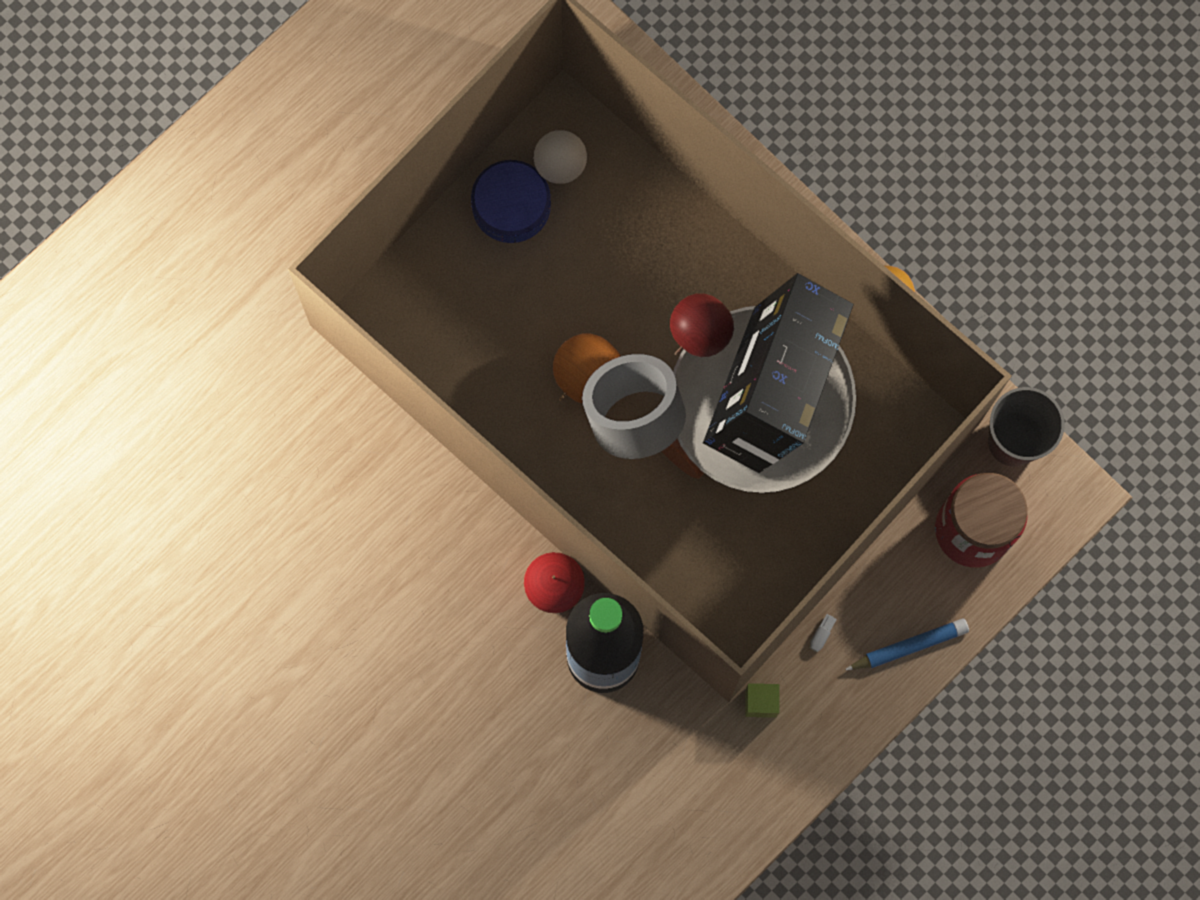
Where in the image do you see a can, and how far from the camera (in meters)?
(510,201), 2.821 meters

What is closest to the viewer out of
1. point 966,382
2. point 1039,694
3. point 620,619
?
point 620,619

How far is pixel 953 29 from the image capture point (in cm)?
361.3

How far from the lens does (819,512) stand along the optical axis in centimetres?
278.8

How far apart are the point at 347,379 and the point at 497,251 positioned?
0.212 meters

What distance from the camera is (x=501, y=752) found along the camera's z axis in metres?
2.735

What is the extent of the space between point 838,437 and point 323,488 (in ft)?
1.802

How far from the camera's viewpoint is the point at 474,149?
283.3 cm

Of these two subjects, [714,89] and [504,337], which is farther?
[714,89]

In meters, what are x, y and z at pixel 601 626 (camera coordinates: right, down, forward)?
(0.001, 0.164, 2.460)

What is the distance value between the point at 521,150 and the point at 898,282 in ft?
1.588

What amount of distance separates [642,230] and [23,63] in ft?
3.771

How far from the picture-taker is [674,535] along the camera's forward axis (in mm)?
2781

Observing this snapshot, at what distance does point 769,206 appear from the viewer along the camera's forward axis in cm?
272.6

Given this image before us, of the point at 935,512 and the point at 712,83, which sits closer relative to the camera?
the point at 935,512

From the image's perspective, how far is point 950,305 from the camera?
3.531m

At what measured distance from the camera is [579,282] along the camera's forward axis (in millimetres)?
2839

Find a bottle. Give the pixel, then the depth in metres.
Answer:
[604,642], 2.525 metres

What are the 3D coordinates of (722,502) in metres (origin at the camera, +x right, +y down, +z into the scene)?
(0.129, 0.055, 2.789)
